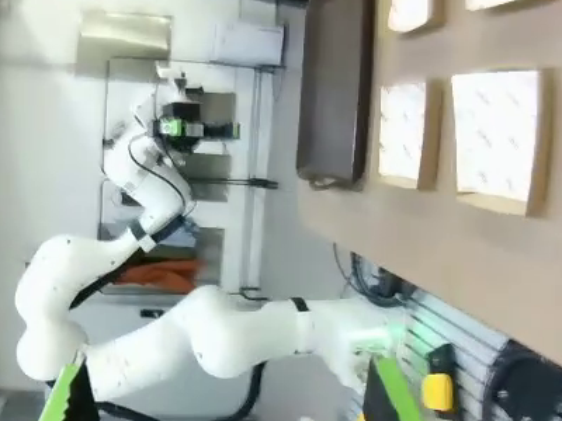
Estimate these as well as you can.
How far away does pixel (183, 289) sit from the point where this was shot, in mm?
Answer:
4226 millimetres
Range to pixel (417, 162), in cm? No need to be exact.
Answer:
64 centimetres
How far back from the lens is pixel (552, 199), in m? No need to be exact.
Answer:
0.43 metres
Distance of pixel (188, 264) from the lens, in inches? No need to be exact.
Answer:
167 inches
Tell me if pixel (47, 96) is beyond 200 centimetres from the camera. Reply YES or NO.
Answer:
YES
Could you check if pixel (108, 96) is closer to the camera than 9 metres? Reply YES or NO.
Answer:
YES
